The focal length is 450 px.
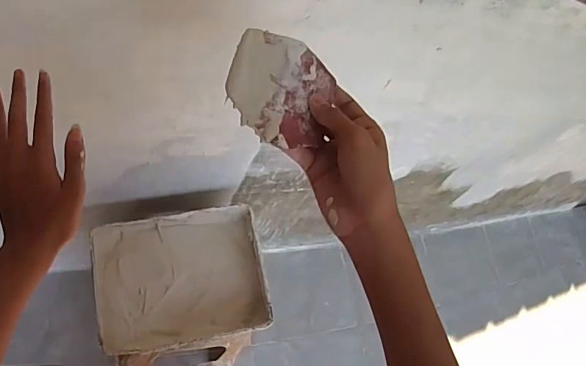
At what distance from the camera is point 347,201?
0.341m

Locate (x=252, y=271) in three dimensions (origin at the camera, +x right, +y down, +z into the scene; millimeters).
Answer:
(-86, 192, 973)

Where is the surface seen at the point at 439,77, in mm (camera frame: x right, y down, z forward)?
(294, -198, 832)

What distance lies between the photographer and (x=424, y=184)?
1337 millimetres

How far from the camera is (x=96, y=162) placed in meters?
0.779

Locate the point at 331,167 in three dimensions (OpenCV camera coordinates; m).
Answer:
(0.032, -0.013, 0.375)

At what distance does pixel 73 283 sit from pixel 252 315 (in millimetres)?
636

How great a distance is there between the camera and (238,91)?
33.5cm

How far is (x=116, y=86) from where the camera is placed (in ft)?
2.075

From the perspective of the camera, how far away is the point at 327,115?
0.363 m

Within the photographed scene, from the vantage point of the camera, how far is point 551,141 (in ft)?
4.066

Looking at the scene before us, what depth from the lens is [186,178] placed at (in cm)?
96.6

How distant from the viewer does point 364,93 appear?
83.2cm

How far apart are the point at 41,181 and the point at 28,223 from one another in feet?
0.128
